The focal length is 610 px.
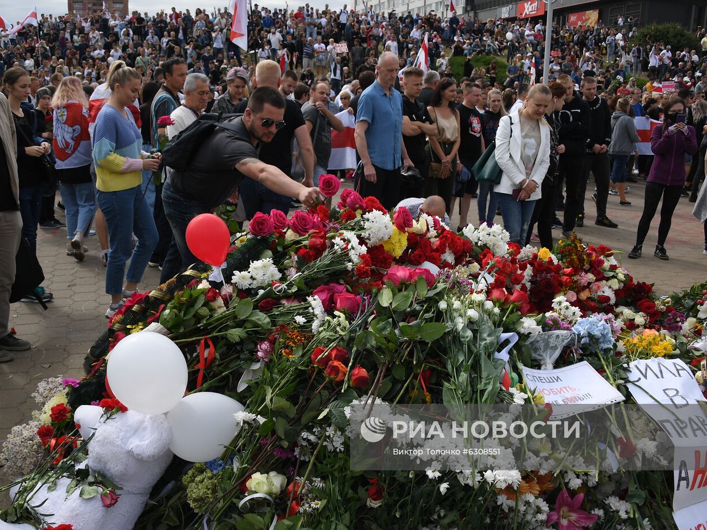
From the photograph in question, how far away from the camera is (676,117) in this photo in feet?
24.6

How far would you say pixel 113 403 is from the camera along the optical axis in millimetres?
2341

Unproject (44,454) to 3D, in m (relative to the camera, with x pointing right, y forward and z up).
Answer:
(-1.30, 2.57, -0.79)

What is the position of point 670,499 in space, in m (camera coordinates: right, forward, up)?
(1.15, 2.23, -0.85)

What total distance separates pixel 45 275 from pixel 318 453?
5182 millimetres

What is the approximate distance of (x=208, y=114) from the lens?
3.97m

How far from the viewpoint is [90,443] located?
7.43 feet

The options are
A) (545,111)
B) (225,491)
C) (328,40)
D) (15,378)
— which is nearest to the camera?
(225,491)

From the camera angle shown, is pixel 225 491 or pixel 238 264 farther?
pixel 238 264

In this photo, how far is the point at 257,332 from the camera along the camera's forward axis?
2.58 m

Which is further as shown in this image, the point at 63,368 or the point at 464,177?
the point at 464,177

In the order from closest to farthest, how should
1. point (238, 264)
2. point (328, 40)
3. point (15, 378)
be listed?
point (238, 264) < point (15, 378) < point (328, 40)

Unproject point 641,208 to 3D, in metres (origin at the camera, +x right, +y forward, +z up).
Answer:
(4.87, 10.39, 0.95)

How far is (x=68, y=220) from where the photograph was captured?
699cm

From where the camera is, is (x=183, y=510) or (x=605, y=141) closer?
(x=183, y=510)

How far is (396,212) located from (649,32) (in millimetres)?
38051

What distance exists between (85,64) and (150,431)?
20.9 metres

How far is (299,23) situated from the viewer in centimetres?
2643

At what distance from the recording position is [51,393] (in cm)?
293

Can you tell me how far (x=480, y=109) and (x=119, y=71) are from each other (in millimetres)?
6093

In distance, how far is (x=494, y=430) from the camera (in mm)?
2093

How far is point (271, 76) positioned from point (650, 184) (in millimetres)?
4642

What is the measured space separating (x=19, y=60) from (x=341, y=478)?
23.7 meters
